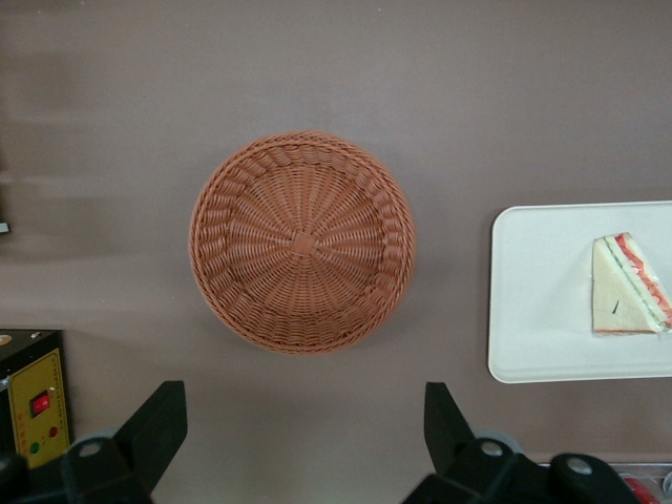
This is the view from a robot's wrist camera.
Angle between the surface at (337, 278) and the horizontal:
1°
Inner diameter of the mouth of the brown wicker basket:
27 cm
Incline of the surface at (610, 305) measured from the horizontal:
84°
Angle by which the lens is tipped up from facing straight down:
9°
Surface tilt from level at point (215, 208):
62°
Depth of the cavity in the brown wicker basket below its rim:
4 cm
